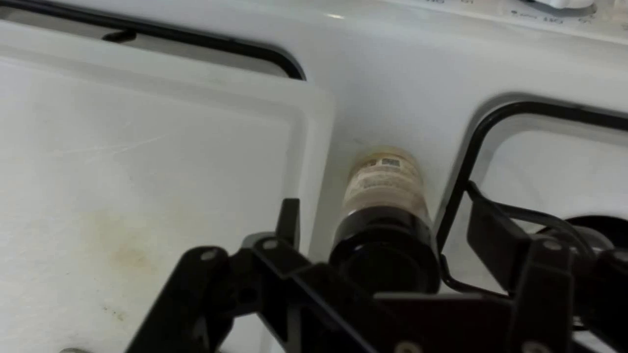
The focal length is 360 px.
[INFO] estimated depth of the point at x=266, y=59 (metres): 0.213
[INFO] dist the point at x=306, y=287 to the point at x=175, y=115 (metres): 0.153
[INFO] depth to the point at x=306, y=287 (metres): 0.090
